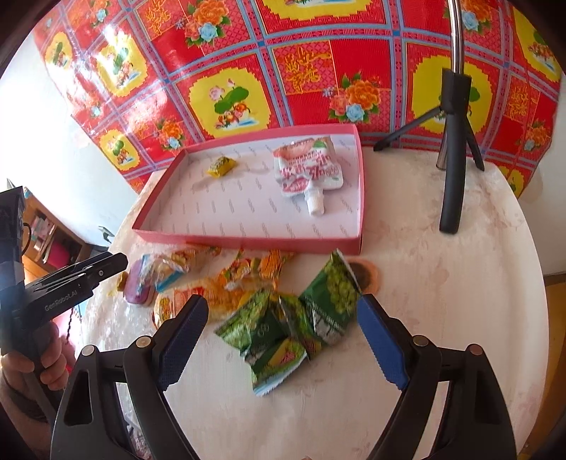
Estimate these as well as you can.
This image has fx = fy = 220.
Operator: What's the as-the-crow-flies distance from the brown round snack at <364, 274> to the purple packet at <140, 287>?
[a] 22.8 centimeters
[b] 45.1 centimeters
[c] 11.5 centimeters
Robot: a
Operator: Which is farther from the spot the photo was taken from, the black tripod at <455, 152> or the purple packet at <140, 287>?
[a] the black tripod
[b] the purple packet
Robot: b
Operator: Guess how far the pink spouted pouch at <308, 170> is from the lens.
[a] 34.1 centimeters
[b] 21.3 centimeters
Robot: b
